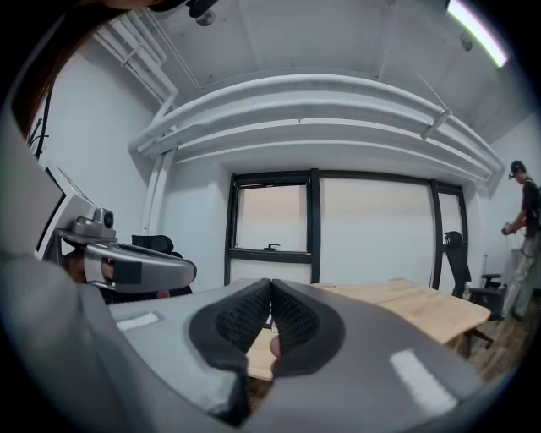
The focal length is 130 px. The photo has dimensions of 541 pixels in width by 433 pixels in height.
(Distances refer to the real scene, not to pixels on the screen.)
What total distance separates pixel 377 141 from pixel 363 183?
0.473m

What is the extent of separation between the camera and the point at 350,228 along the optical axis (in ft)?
3.902

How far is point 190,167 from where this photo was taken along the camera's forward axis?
51.53 inches

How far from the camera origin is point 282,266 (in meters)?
1.274

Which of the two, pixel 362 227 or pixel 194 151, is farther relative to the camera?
pixel 194 151

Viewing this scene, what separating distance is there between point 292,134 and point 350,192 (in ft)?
2.810

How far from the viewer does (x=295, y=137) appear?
1.098m

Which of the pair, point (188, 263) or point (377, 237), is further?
point (377, 237)

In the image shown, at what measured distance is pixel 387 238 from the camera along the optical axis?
109.1cm

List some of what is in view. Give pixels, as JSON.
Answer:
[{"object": "standing person", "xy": [531, 211]}]

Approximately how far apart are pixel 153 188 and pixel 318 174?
5.932 feet

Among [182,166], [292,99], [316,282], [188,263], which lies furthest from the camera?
[182,166]

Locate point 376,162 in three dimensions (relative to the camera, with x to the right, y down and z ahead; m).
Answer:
(1.050, -0.530, 1.009)

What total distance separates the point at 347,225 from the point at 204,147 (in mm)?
1792

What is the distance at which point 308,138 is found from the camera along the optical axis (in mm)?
1080

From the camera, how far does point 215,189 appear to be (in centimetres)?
118.6

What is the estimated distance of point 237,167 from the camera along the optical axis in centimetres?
132.7

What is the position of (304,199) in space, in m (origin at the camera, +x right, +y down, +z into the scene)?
(0.358, -0.180, 1.340)
